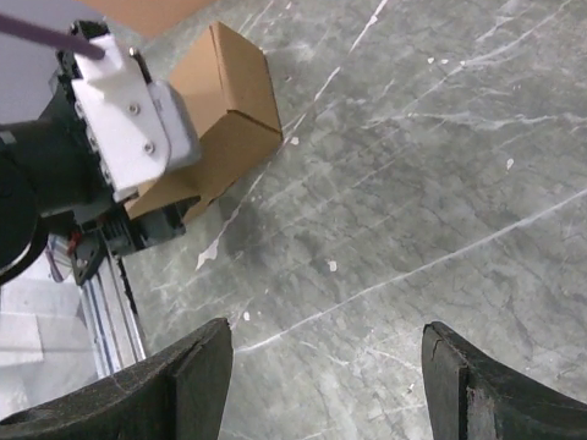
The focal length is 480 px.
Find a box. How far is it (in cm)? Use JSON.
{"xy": [220, 78], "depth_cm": 35.7}
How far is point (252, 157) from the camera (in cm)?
39.1
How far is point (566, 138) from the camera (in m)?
0.24
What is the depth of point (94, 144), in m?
0.24
